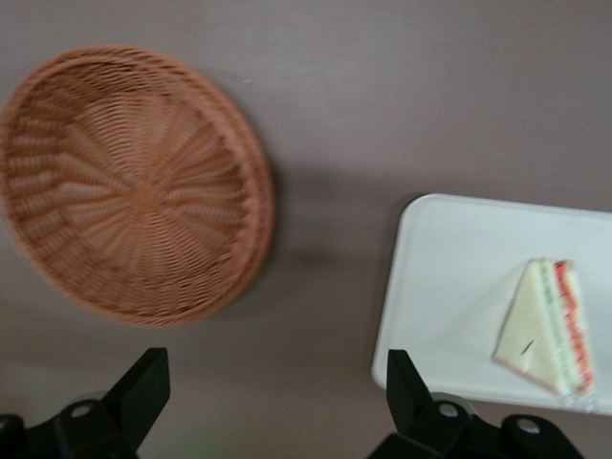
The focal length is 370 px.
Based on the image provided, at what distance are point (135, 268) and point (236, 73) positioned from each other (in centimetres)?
25.8

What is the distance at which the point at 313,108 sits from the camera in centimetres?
39.4

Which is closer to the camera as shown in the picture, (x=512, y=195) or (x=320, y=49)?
(x=320, y=49)

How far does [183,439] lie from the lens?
1.806ft

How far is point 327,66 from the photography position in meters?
0.380

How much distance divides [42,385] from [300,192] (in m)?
0.472

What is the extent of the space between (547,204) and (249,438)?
0.506 meters

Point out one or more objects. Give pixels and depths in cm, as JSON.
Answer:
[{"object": "tray", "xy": [449, 287], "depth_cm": 44.9}, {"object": "reddish-brown wicker basket", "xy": [134, 182], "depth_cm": 41.7}]

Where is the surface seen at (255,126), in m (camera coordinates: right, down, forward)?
(-0.057, -0.117, 0.402)

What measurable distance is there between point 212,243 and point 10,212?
0.696 ft

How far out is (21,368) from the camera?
0.523 m

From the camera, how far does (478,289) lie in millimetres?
448

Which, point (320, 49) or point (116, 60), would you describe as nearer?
point (116, 60)

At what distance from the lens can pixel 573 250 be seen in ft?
1.400

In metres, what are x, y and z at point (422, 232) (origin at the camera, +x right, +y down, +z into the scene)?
(0.131, -0.002, 0.429)

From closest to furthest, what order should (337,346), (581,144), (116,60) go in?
(116,60) → (581,144) → (337,346)

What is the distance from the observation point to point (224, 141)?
0.390 m

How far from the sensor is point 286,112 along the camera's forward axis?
1.300 ft
